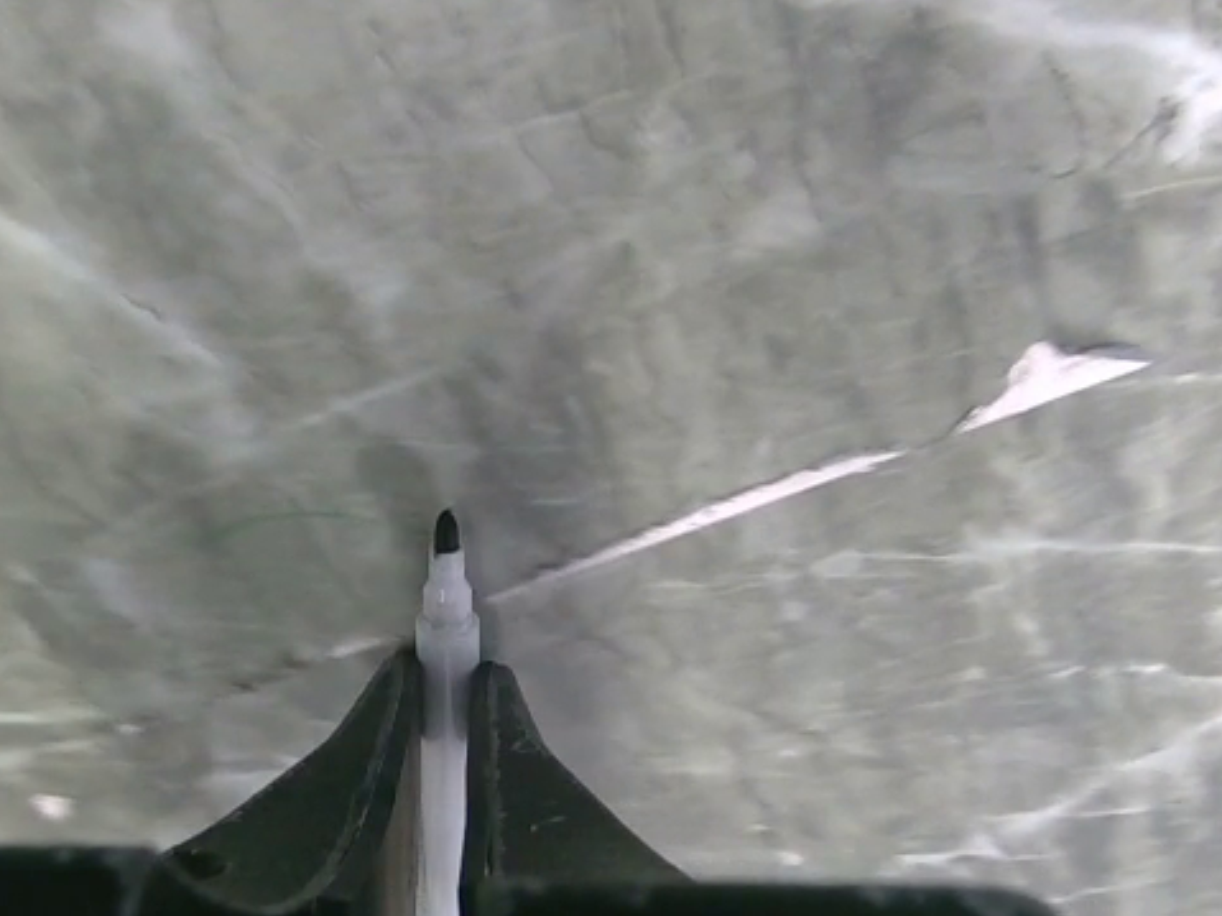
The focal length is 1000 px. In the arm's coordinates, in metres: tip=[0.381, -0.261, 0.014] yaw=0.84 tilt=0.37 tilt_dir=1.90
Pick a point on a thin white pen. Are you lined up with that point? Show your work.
Thin white pen: pixel (450, 628)
Going straight down, the gripper lands at: (450, 666)
Error right in the image ≈ -0.001 m
Error up in the image ≈ 0.010 m
Image right, in the arm's axes = (cos(yaw), sin(yaw)) = (cos(0.84), sin(0.84)) = (0.667, 0.745)
Image up, in the arm's axes = (-sin(yaw), cos(yaw)) = (-0.745, 0.667)
Move = error right * image right + error up * image up = -0.001 * (0.667, 0.745) + 0.010 * (-0.745, 0.667) = (-0.008, 0.006) m
Target = tip + move = (0.381, -0.261) + (-0.008, 0.006) = (0.373, -0.255) m
Length of the move = sqrt((-0.008)^2 + 0.006^2) = 0.010 m
Lined up (within 0.02 m)? 0.010 < 0.02, so yes
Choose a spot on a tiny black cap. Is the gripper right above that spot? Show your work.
Tiny black cap: pixel (450, 544)
Going straight down, the gripper lands at: (450, 666)
Error right in the image ≈ 0.000 m
Error up in the image ≈ 0.023 m
Image right, in the arm's axes = (cos(yaw), sin(yaw)) = (cos(0.84), sin(0.84)) = (0.667, 0.745)
Image up, in the arm's axes = (-sin(yaw), cos(yaw)) = (-0.745, 0.667)
Move = error right * image right + error up * image up = 0.000 * (0.667, 0.745) + 0.023 * (-0.745, 0.667) = (-0.017, 0.015) m
Target = tip + move = (0.381, -0.261) + (-0.017, 0.015) = (0.364, -0.246) m
Length of the move = sqrt((-0.017)^2 + 0.015^2) = 0.023 m
Lined up (within 0.02 m)? 0.023 >= 0.02, so no
